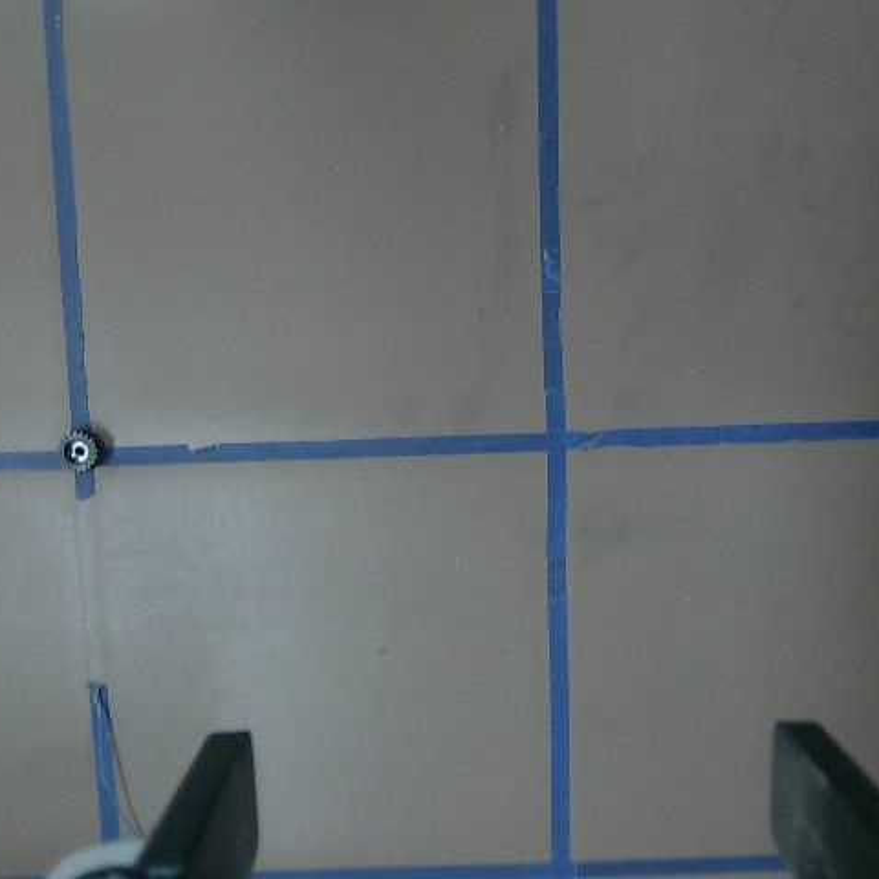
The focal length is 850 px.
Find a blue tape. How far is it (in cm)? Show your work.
Pixel: (97, 694)
Endpoints: (98, 683), (111, 840)
Span in the image = sqrt((111 - 98)^2 + (840 - 683)^2) = 158 px
True span ≈ 9.0 cm
Distance = focal length * true span / span in the image = 850 * 9.0 / 158 = 48.4 cm
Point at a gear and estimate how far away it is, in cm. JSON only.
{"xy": [81, 449], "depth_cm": 44.1}
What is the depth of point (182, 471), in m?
0.446
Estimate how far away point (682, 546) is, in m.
0.451
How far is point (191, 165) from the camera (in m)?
0.429
